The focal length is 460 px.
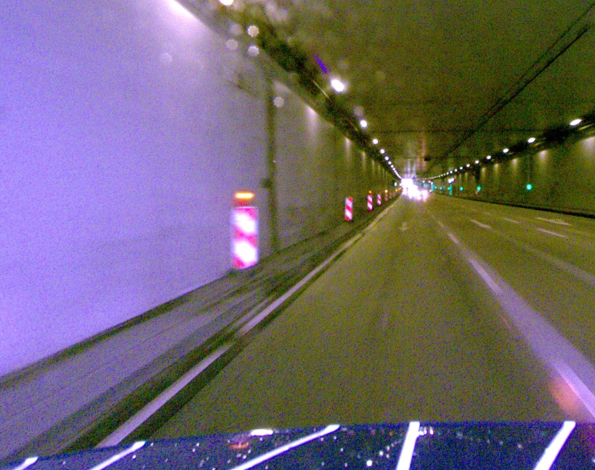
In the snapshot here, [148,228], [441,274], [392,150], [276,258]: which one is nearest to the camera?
[148,228]

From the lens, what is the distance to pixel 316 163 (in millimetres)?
15327

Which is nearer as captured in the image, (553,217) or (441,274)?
(441,274)

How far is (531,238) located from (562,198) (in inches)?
645

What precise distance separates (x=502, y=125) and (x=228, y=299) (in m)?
21.9

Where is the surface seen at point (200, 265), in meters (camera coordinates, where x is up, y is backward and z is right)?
(-0.44, -7.53, -1.36)

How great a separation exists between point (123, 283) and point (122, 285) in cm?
3

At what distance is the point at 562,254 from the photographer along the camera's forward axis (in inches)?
358

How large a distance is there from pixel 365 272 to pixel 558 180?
22.5 meters

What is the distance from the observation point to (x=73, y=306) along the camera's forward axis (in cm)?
510

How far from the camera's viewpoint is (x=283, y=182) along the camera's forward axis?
1176cm

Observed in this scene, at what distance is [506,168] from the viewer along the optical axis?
4111 centimetres

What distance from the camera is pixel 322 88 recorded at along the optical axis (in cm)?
1526

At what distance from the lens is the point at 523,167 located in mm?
34339

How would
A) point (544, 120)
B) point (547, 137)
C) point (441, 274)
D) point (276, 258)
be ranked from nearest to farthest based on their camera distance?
point (441, 274) → point (276, 258) → point (544, 120) → point (547, 137)

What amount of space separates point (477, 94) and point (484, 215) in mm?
8794

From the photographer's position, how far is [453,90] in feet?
49.3

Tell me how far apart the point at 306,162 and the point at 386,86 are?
12.2 ft

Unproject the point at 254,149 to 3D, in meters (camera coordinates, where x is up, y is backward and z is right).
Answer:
(1.74, -9.74, -0.81)

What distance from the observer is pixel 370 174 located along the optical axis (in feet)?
114

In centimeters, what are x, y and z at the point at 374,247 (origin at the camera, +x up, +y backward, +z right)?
(-38, -1332, 226)

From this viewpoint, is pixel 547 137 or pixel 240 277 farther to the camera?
pixel 547 137
